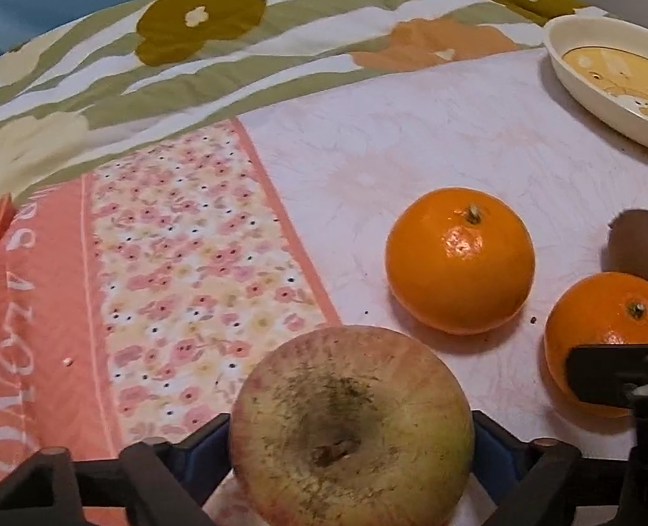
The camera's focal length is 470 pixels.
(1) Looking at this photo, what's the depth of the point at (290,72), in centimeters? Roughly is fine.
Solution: Roughly 67cm.
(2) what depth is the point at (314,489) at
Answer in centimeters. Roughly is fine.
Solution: Maybe 11cm.
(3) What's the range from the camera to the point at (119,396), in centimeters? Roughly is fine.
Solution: Maybe 19cm.
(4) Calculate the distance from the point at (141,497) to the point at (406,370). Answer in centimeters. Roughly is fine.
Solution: approx 7cm
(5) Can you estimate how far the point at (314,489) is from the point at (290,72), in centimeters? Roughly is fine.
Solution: Estimated: 66cm.
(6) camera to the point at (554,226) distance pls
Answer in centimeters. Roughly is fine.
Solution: Depth: 22cm.
